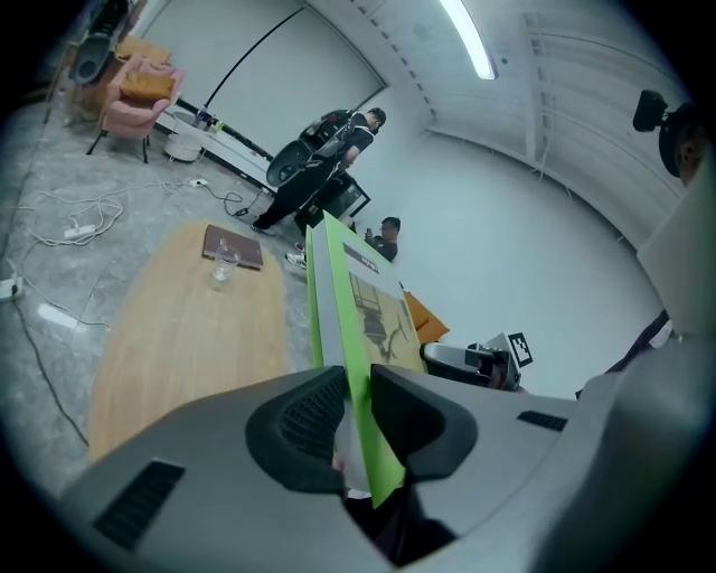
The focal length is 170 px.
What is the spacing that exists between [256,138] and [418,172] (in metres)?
2.58

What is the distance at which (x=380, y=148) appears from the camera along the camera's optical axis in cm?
238.2

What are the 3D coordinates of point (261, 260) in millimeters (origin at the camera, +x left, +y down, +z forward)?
(433, -108, 709)

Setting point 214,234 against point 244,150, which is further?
point 244,150

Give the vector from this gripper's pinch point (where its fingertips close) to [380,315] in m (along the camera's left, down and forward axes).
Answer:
(-0.013, -0.026, 0.035)

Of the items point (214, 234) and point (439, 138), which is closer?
point (214, 234)

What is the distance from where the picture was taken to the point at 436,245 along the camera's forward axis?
1.80 meters

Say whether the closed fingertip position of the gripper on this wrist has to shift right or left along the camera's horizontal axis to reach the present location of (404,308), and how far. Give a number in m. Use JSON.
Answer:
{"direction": "right", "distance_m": 0.046}

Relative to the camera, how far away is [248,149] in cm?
192.5

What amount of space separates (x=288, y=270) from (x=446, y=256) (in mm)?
1674

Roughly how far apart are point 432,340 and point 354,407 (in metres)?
1.46

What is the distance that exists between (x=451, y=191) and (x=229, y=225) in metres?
2.55

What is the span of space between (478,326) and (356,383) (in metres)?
1.64

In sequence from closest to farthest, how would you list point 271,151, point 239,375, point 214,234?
point 239,375
point 214,234
point 271,151

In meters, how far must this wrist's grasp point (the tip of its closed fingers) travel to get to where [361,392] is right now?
0.02

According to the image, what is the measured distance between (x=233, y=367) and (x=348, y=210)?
8.040 feet

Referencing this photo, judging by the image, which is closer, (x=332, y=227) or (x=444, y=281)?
(x=332, y=227)

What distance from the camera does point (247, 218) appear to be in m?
1.63

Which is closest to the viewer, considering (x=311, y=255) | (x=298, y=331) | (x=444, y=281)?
(x=311, y=255)

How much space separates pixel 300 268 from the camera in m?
1.83

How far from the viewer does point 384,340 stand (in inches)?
5.32

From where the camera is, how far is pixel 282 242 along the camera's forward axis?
6.172ft

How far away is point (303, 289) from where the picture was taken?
1653 millimetres

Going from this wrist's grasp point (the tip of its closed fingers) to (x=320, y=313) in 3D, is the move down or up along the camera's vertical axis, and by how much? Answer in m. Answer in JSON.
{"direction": "up", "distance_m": 0.031}

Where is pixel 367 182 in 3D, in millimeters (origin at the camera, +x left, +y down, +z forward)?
(-196, -1780, 2725)

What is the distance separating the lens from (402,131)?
7.444 feet

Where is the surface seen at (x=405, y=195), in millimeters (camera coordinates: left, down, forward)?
(-740, -1335, 2329)
